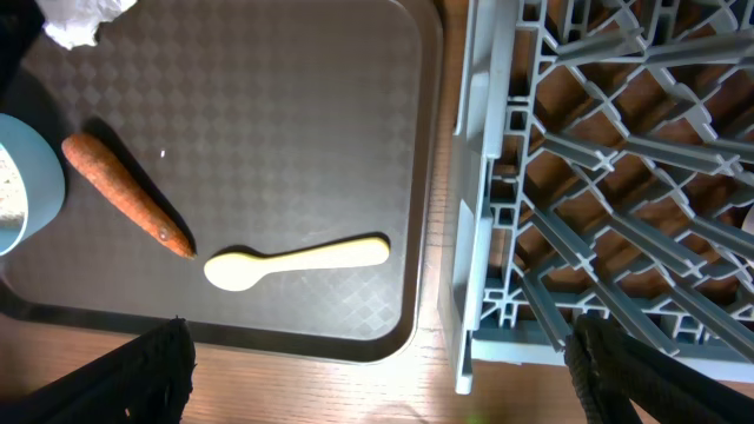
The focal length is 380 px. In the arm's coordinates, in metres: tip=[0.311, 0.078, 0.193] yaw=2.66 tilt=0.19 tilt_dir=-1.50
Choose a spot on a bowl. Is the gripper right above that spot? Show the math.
Bowl: pixel (27, 147)
Where the gripper would land: (402, 186)
Gap right in the picture ~ -0.283 m
Gap up in the picture ~ 0.028 m
Picture right, in the arm's axes = (cos(yaw), sin(yaw)) = (cos(2.66), sin(2.66)) = (-0.886, 0.463)
Picture up, in the arm's axes = (-sin(yaw), cos(yaw)) = (-0.463, -0.886)
Move = gap right * picture right + gap up * picture up = -0.283 * (-0.886, 0.463) + 0.028 * (-0.463, -0.886) = (0.238, -0.156) m
Target = tip + move = (0.311, 0.078) + (0.238, -0.156) = (0.549, -0.078) m
Length of the move = sqrt(0.238**2 + (-0.156)**2) = 0.285 m
Lined up (within 0.02 m)? 0.285 >= 0.02, so no
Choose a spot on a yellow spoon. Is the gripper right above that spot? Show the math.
Yellow spoon: pixel (233, 270)
Where the gripper would land: (402, 186)
Gap right in the picture ~ -0.139 m
Gap up in the picture ~ -0.074 m
Picture right, in the arm's axes = (cos(yaw), sin(yaw)) = (cos(2.66), sin(2.66)) = (-0.886, 0.463)
Picture up, in the arm's axes = (-sin(yaw), cos(yaw)) = (-0.463, -0.886)
Move = gap right * picture right + gap up * picture up = -0.139 * (-0.886, 0.463) + (-0.074) * (-0.463, -0.886) = (0.157, 0.001) m
Target = tip + move = (0.311, 0.078) + (0.157, 0.001) = (0.468, 0.079) m
Length of the move = sqrt(0.157**2 + 0.001**2) = 0.157 m
Lined up (within 0.02 m)? 0.157 >= 0.02, so no
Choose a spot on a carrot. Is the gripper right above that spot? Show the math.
Carrot: pixel (90, 157)
Where the gripper would land: (402, 186)
Gap right in the picture ~ -0.233 m
Gap up in the picture ~ 0.021 m
Picture right, in the arm's axes = (cos(yaw), sin(yaw)) = (cos(2.66), sin(2.66)) = (-0.886, 0.463)
Picture up, in the arm's axes = (-sin(yaw), cos(yaw)) = (-0.463, -0.886)
Move = gap right * picture right + gap up * picture up = -0.233 * (-0.886, 0.463) + 0.021 * (-0.463, -0.886) = (0.197, -0.126) m
Target = tip + move = (0.311, 0.078) + (0.197, -0.126) = (0.508, -0.048) m
Length of the move = sqrt(0.197**2 + (-0.126)**2) = 0.234 m
Lined up (within 0.02 m)? 0.234 >= 0.02, so no
